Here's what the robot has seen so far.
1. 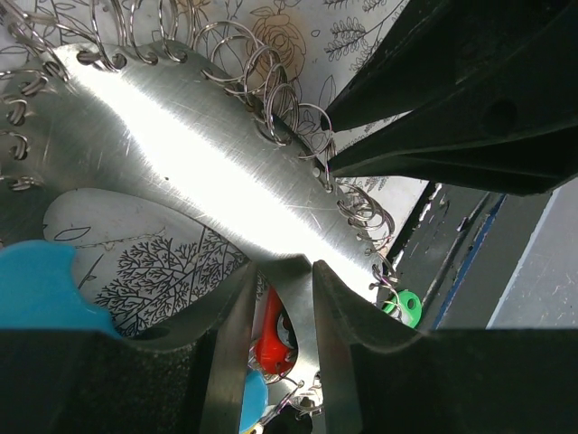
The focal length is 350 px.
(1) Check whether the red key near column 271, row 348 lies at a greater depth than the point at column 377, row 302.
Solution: No.
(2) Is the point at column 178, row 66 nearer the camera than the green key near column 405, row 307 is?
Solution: Yes.
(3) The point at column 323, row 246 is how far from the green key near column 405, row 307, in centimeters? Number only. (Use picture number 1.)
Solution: 7.7
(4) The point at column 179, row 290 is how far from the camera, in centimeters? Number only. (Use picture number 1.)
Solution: 13.6
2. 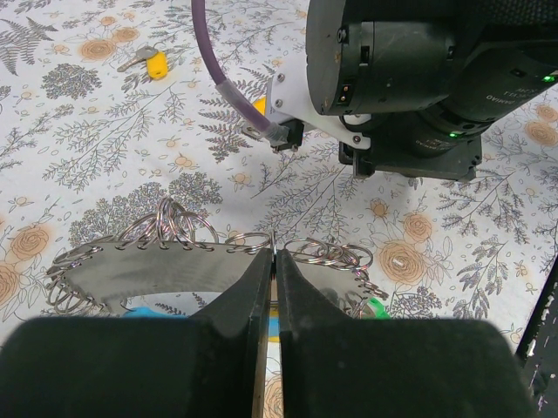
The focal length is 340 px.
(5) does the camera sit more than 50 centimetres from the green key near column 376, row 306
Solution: No.
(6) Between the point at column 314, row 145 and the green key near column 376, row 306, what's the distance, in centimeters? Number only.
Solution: 17.1
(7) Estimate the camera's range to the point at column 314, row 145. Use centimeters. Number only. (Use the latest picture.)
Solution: 34.9
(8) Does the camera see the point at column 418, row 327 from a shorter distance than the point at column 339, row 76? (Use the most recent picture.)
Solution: Yes.
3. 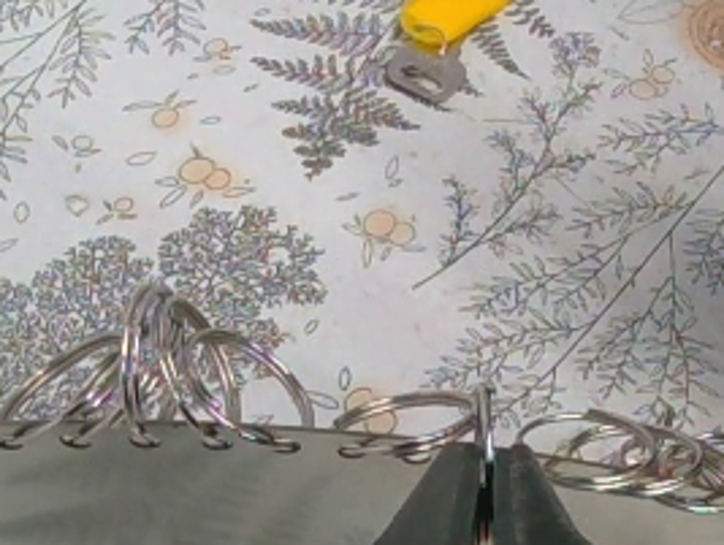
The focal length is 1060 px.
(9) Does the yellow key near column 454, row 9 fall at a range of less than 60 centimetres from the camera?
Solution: Yes.
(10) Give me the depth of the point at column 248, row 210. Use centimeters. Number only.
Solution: 32.8
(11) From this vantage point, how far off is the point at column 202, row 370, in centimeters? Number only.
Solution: 29.3
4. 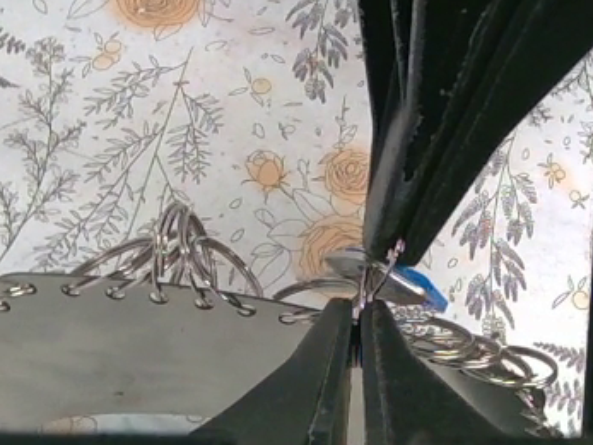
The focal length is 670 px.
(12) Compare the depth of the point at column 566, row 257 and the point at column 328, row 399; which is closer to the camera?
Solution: point at column 328, row 399
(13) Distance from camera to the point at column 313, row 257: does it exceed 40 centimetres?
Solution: No.
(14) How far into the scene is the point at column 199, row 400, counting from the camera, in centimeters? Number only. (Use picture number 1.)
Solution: 6.1
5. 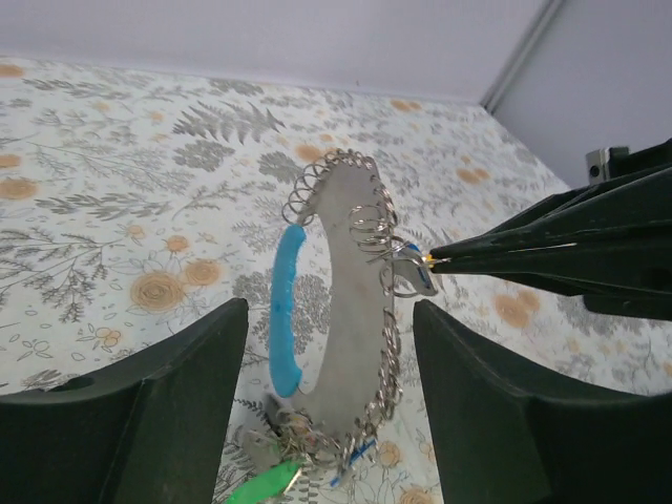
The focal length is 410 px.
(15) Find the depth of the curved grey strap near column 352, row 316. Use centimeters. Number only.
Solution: 20.1
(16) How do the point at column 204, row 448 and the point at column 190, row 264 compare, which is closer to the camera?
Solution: point at column 204, row 448
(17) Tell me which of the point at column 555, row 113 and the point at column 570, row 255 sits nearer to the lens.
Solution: point at column 570, row 255
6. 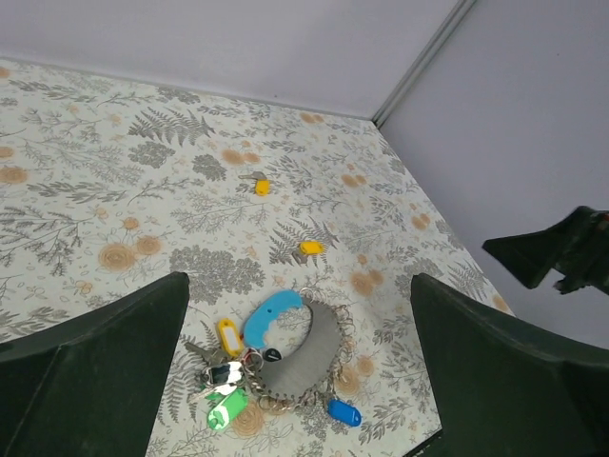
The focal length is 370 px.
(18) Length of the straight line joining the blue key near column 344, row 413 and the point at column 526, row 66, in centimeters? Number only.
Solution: 79.0
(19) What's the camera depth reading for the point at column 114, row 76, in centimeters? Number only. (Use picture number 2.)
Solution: 37.5
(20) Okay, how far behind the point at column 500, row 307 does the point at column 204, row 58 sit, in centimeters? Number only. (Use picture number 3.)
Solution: 5.6
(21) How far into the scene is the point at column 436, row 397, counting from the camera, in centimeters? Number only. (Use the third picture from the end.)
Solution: 8.9
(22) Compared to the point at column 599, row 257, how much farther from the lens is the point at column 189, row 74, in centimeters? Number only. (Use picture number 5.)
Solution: 44.5
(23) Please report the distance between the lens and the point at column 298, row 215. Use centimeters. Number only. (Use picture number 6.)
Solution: 63.9
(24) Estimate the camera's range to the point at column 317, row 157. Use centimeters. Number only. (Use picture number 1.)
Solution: 15.6
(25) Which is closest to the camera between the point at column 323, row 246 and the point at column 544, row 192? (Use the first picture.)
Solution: point at column 544, row 192
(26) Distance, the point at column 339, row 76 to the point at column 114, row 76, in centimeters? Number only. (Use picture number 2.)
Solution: 33.4
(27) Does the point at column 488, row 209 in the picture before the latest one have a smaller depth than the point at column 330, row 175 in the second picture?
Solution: No.
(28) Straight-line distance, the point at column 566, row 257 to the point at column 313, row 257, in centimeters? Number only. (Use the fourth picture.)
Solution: 11.2
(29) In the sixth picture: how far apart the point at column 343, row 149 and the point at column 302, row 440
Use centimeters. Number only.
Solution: 63.0
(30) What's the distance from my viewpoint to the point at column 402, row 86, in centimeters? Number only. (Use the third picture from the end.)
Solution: 12.5
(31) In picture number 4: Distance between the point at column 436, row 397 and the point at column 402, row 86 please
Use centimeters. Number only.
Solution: 6.1
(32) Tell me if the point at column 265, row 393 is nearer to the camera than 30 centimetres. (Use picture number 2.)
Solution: Yes.
